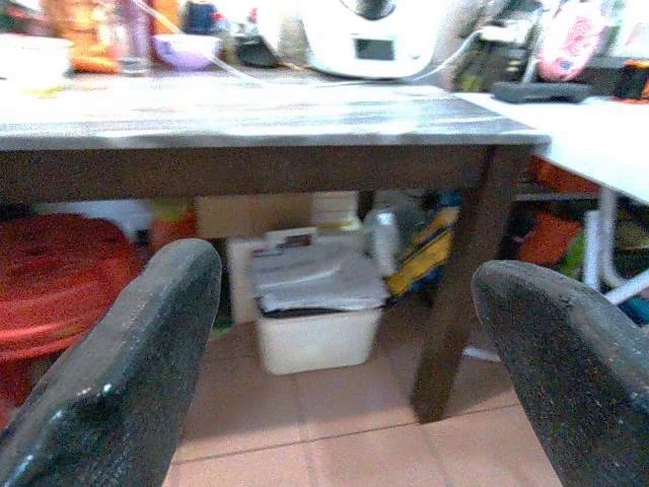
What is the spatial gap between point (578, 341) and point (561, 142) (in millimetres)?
621

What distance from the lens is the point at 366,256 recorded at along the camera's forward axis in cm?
114.3

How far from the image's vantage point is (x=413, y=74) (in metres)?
0.874

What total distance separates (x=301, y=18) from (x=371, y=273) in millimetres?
608

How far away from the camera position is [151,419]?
0.066 metres

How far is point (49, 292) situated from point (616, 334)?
725 mm

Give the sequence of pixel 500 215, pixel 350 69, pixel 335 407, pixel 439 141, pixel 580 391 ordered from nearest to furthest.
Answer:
pixel 580 391 → pixel 439 141 → pixel 500 215 → pixel 350 69 → pixel 335 407

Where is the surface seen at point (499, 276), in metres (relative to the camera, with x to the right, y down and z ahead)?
(0.040, 0.008, 0.095)

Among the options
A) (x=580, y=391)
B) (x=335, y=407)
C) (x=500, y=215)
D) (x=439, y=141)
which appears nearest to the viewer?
(x=580, y=391)

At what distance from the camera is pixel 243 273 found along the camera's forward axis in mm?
1121

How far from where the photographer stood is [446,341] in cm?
82.8

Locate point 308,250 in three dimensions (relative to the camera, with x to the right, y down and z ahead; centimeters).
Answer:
(-5.0, 1.7, 109.0)

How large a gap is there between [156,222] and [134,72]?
412 mm

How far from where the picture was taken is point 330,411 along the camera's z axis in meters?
0.989

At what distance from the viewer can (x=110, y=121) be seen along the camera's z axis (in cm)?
49.7

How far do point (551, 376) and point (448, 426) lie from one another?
101.2 centimetres

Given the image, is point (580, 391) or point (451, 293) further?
point (451, 293)

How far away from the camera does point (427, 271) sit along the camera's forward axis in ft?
3.556

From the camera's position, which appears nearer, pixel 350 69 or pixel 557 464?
pixel 557 464

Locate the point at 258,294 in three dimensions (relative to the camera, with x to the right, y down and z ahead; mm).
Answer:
(-158, 116, 938)

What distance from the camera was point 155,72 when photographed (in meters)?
0.818

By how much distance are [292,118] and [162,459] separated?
0.531 m

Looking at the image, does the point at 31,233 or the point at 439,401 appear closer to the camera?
the point at 31,233
